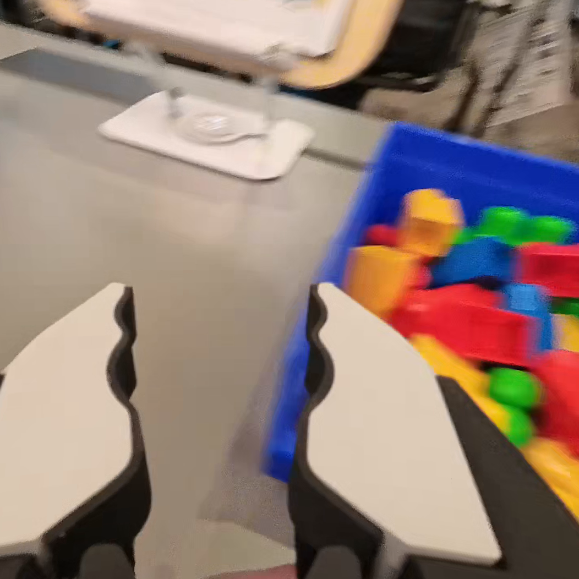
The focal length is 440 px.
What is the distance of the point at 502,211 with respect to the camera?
0.384 m

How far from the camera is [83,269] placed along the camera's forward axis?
33.5cm

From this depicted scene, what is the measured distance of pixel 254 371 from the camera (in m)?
0.297

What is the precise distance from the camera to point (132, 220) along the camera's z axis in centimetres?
39.6

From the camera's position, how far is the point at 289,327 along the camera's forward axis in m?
0.335

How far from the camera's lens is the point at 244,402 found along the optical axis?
27.6 cm

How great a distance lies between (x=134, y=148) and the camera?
497 mm

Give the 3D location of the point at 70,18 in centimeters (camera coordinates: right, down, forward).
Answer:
(-21.8, -26.3, 42.6)

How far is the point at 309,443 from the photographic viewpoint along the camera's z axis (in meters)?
0.076

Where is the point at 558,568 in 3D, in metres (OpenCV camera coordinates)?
(0.035, 0.037, 0.062)

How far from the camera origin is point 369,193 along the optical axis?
0.325 meters

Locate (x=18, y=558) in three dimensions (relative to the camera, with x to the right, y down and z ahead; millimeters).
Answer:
(-36, 36, 52)
